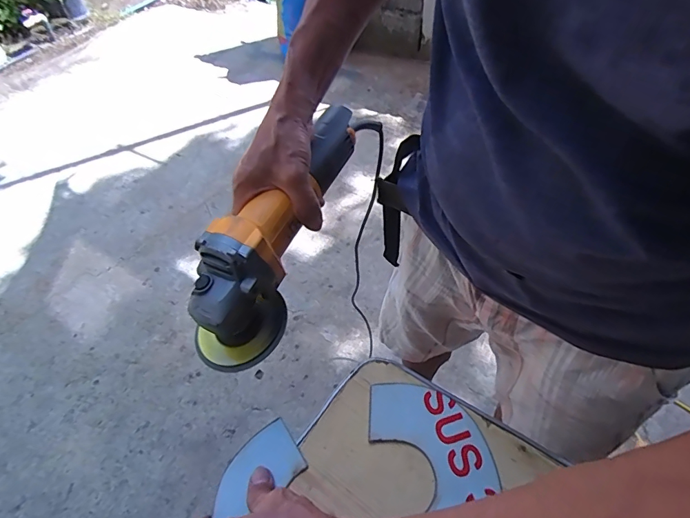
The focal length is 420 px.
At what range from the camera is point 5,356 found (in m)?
1.32

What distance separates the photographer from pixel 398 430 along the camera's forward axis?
412 mm

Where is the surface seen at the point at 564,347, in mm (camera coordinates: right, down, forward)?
(205, 82, 396)

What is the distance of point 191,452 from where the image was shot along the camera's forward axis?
110.0cm

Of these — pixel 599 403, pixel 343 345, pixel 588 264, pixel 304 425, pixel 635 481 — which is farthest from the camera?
pixel 343 345

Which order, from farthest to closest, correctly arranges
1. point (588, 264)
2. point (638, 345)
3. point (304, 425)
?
point (304, 425), point (638, 345), point (588, 264)

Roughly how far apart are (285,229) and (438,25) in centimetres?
21.4

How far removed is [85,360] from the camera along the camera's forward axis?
128.1cm

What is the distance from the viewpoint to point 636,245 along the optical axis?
0.23 metres

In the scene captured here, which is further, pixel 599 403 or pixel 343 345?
pixel 343 345

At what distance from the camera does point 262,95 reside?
2.21 m

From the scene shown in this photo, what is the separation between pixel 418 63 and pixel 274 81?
0.78m

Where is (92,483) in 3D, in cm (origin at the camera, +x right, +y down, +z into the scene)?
(-63.0, 55.7, 107.4)

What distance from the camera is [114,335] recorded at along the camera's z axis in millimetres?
1328

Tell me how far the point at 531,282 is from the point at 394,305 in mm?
362

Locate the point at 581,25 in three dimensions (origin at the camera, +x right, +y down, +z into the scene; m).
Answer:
(0.110, -0.109, 0.191)

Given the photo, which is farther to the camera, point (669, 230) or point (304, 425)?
point (304, 425)

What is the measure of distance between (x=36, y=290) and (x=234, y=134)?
986mm

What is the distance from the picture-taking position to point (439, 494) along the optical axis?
38.0 cm

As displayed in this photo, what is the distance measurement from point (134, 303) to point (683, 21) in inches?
59.38

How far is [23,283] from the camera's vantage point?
4.884 feet

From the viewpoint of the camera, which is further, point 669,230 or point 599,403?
point 599,403

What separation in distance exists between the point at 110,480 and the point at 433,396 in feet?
3.36
